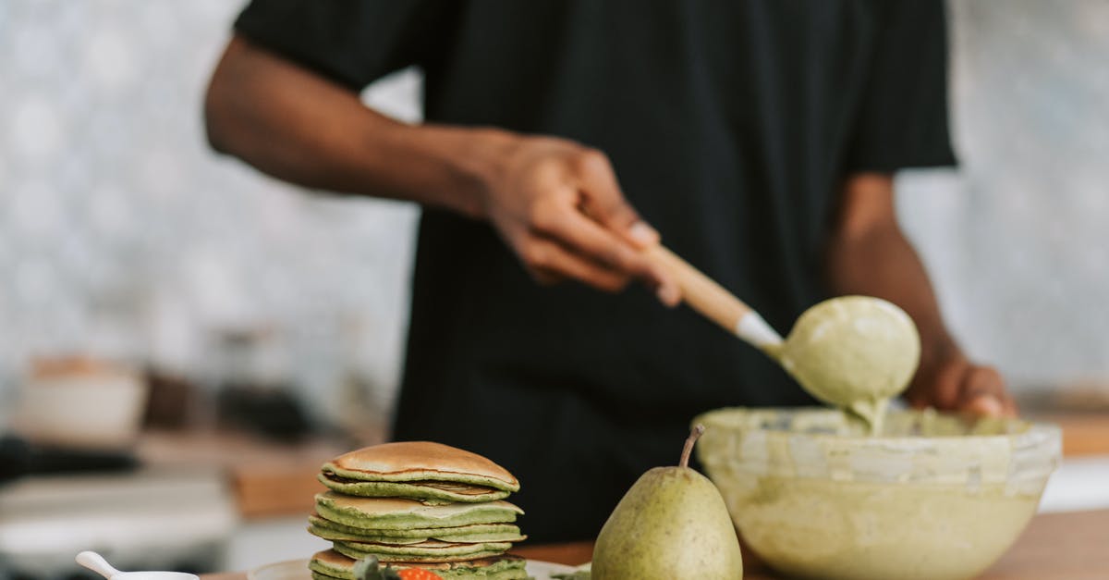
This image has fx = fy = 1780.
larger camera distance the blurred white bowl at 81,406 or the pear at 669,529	blurred white bowl
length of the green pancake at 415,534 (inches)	5
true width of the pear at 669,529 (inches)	3
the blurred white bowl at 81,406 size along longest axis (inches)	6
